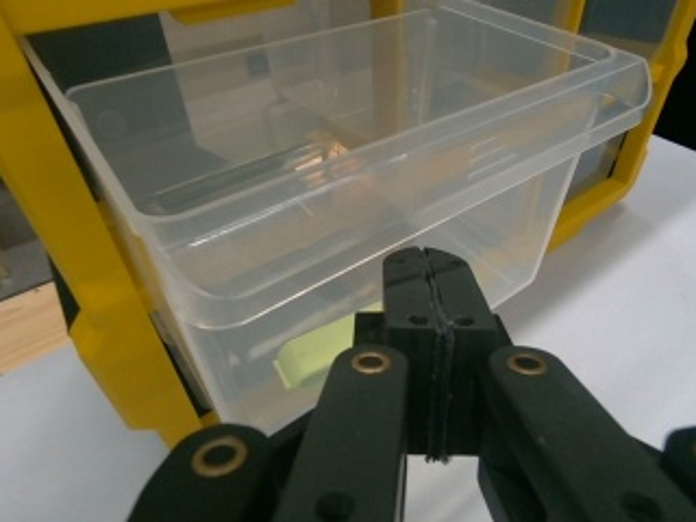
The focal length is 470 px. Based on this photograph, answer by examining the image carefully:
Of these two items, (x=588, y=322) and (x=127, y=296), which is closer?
(x=127, y=296)

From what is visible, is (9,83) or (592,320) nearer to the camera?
(9,83)

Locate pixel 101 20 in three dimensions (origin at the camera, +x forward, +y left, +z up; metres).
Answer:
(0.121, 0.062, 0.060)

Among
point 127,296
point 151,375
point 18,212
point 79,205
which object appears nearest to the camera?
point 79,205

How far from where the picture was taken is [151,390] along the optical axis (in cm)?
18.8

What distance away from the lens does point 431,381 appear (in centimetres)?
8.3

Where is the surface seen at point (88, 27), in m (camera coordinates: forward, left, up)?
(0.127, 0.068, 0.062)

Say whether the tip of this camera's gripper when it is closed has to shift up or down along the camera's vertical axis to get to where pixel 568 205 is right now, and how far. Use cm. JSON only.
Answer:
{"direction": "up", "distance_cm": 5.1}

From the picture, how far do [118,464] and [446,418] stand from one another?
0.225 metres

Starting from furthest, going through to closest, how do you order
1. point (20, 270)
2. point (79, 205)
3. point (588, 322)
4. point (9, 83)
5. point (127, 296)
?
point (20, 270)
point (588, 322)
point (127, 296)
point (79, 205)
point (9, 83)

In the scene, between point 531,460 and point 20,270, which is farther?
point 20,270

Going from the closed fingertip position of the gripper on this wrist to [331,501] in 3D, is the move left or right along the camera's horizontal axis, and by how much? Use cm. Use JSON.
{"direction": "left", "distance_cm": 1.7}

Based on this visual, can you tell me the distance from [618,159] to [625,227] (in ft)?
0.183

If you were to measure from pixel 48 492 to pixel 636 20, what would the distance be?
0.415 meters

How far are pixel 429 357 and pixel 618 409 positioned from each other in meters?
0.229

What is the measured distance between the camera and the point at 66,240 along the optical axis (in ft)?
0.466

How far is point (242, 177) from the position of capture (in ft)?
0.578

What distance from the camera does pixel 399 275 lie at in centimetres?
10.5

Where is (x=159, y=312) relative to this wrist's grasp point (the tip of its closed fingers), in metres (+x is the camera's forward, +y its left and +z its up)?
(0.059, 0.083, -0.011)

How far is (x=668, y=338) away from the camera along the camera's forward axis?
0.946 ft

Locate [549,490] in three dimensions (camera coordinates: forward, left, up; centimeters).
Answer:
(5.4, -2.4, -2.7)

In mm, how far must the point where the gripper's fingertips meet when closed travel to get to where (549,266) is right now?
264

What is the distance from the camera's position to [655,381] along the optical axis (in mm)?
265

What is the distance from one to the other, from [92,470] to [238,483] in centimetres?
23.8

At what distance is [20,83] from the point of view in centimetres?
11.5

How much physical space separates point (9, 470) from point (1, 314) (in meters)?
0.156

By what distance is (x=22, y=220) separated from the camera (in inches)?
58.83
